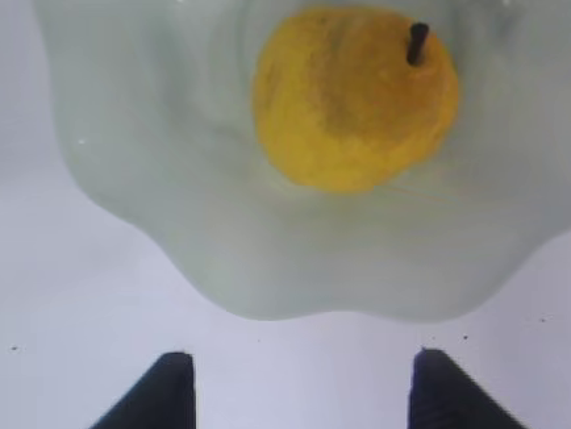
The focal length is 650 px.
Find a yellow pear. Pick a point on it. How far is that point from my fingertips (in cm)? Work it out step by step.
Where the fingertips would meet: at (302, 397), depth: about 12.0 cm
Yellow pear: at (355, 103), depth: about 19.4 cm
Ahead = object depth - fingertip depth = 19.4 - 12.0 = 7.4 cm
Right of the fingertips: about 1.7 cm
Down from the fingertips: about -6.9 cm
Straight-line distance = sqrt(ahead^2 + right^2 + down^2) = sqrt(7.4^2 + 1.7^2 + (-6.9)^2) = 10.3 cm
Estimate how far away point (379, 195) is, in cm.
26.8
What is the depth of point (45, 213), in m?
0.284
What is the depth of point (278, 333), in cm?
28.0
